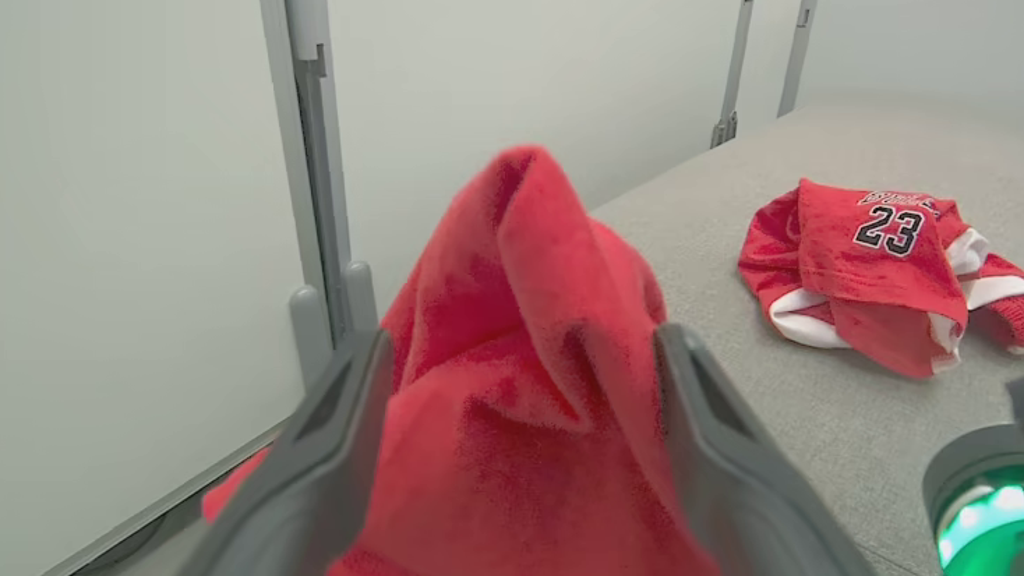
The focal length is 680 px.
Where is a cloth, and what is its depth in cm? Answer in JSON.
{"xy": [872, 272], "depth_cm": 44.8}
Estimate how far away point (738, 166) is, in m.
0.827
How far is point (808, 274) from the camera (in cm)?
48.2
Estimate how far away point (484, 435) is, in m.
0.124
